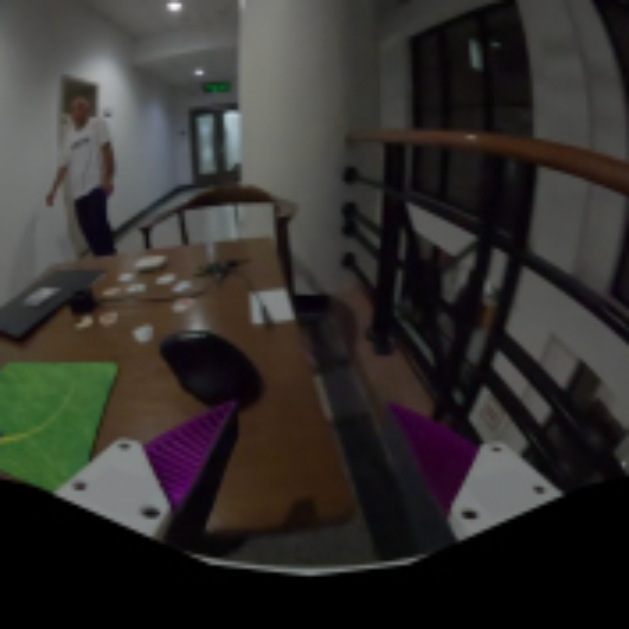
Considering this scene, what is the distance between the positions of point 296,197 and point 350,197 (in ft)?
0.935

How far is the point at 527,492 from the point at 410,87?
6.216 meters

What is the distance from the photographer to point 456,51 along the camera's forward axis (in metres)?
3.074

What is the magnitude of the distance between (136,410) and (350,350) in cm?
115.1

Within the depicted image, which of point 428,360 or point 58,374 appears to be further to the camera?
point 428,360

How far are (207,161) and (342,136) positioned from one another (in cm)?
565.3

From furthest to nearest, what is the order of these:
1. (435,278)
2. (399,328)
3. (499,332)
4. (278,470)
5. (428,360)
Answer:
(399,328)
(428,360)
(435,278)
(499,332)
(278,470)

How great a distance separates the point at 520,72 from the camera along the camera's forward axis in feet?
7.267

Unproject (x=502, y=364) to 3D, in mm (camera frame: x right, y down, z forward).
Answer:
(442, 124, 629)

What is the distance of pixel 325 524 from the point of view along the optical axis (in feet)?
0.669

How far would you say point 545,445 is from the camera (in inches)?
16.59

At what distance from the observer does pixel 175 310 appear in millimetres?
480

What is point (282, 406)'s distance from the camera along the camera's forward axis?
0.315m

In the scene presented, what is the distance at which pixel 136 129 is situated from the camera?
3.539m

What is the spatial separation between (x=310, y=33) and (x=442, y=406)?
1.732 meters

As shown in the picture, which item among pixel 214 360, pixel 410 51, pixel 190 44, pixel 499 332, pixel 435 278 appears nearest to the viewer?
pixel 214 360

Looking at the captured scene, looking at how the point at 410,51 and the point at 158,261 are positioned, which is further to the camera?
the point at 410,51

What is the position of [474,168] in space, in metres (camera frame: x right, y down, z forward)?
(2.334, -2.063, 3.704)

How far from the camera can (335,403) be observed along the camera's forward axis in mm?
1117

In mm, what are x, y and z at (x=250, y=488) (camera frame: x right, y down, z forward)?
(-53, 148, 229)

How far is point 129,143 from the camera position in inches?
134.44

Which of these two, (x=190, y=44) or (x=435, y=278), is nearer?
(x=435, y=278)

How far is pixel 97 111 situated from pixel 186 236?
9.183ft
